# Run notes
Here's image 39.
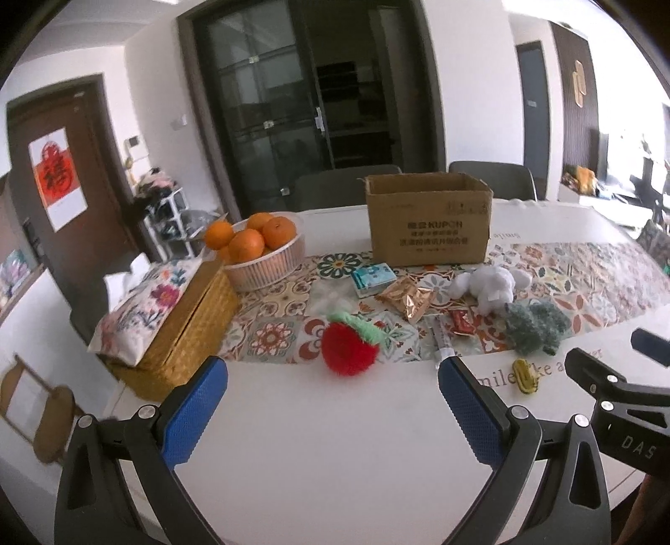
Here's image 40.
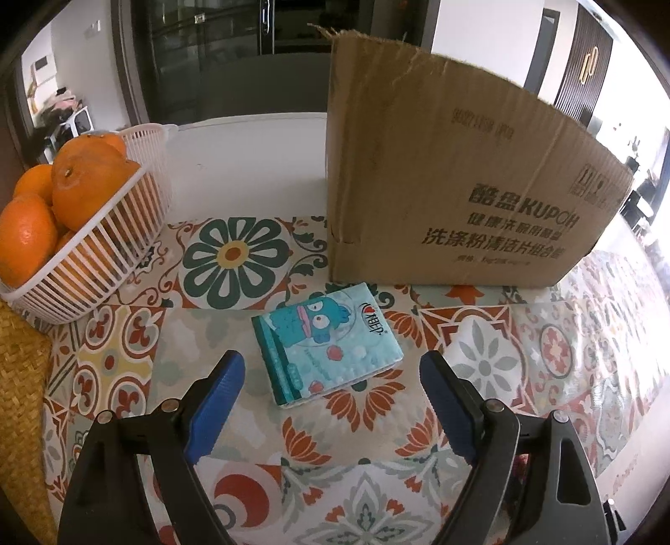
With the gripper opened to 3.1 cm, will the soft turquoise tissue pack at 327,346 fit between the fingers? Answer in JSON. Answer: {"answer": false}
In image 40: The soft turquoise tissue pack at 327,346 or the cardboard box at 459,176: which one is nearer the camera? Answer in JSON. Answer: {"answer": "cardboard box"}
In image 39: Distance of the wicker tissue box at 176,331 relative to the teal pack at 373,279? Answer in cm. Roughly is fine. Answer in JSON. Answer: {"answer_cm": 33}
